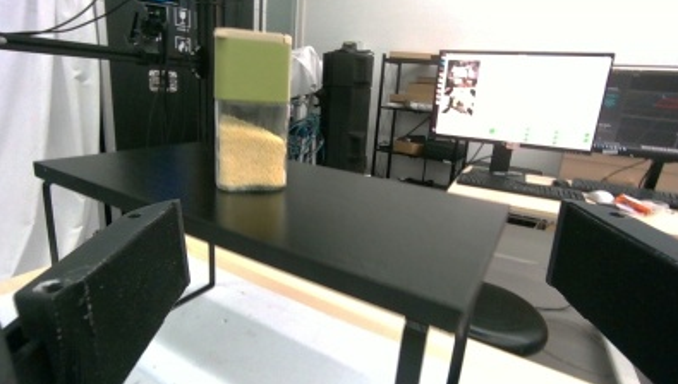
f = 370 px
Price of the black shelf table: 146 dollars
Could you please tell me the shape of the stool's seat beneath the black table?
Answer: The stool's seat is round.
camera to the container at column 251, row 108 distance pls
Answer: Approximately 29.1 centimeters
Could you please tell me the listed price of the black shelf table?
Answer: The listed price is 146 dollars.
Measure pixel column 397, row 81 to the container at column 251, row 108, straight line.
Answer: Approximately 318.4 centimeters
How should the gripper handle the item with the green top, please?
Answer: Grip its sides gently, keeping it upright.
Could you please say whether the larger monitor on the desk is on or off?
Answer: It is switched on.
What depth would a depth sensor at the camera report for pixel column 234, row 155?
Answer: Approximately 29.6 centimeters
